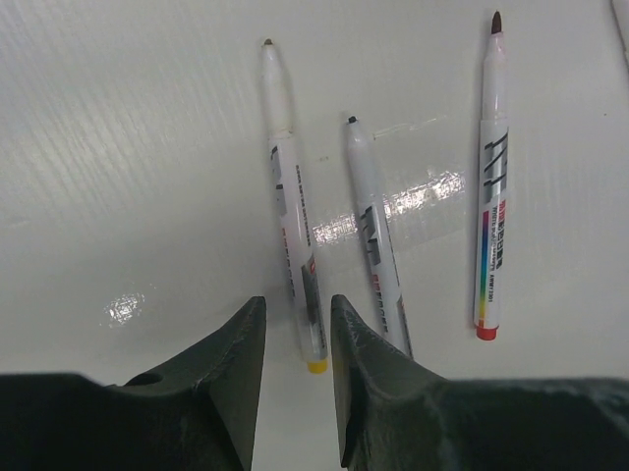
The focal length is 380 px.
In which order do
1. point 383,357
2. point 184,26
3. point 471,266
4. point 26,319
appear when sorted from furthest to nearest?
point 471,266 > point 26,319 > point 184,26 > point 383,357

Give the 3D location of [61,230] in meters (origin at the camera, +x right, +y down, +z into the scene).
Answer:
(-0.089, -0.003, 0.131)

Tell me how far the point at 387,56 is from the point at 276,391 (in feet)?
0.475

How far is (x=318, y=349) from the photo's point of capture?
0.525 ft

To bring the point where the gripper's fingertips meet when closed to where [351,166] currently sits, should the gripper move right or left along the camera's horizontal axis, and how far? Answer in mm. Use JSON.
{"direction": "right", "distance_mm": 20}

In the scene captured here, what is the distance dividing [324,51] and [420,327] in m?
0.122

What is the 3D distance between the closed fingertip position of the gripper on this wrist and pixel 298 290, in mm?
5

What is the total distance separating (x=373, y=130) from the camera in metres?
0.140

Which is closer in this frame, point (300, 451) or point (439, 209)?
point (439, 209)

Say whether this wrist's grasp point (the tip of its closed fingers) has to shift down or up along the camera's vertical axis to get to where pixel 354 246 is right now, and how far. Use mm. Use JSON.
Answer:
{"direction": "up", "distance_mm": 22}

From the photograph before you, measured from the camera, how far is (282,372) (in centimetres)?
16.9

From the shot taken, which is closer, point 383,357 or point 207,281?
point 383,357

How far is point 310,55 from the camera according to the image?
0.127 meters

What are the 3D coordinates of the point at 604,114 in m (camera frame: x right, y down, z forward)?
(0.118, -0.051, 0.156)

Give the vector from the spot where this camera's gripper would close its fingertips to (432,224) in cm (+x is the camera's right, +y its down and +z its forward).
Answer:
(5.5, -3.1, 1.0)

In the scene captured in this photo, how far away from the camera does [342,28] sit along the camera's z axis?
126 mm

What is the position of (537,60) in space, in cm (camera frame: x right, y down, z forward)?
(8.2, -6.7, 14.2)

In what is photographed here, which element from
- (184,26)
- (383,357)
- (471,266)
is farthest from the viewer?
(471,266)

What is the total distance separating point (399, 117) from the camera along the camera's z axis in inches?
5.51

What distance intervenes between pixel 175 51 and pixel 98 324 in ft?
0.338

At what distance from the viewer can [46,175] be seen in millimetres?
124

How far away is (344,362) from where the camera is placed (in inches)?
3.37

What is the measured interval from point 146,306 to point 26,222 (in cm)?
4.9

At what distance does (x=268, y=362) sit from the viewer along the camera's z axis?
0.166 metres

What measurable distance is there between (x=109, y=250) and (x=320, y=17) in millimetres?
109

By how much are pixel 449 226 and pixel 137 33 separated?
0.132 metres
